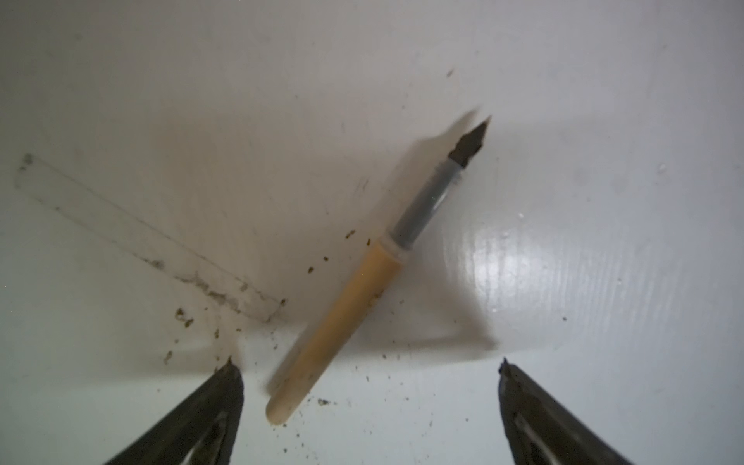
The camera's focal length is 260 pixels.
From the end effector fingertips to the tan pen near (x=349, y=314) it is 0.028 m.
